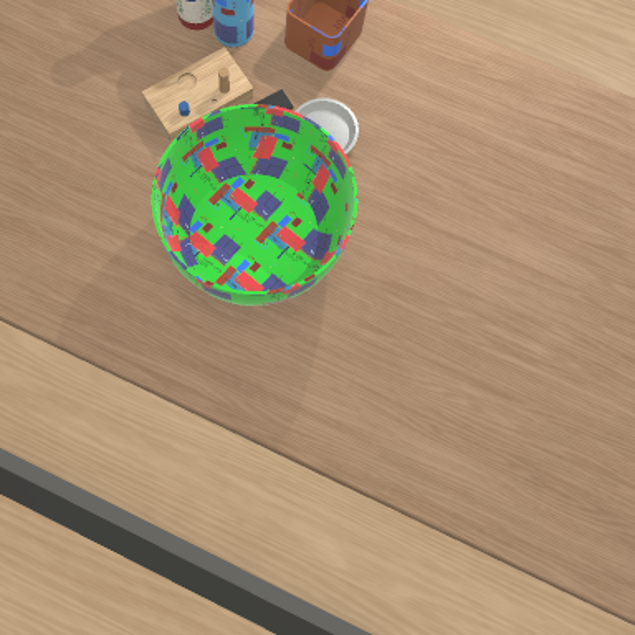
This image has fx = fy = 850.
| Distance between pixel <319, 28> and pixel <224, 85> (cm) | 17 |
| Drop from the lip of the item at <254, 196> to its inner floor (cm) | 11 |
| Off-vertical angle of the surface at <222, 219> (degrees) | 90 |
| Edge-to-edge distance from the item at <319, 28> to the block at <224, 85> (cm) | 8 |
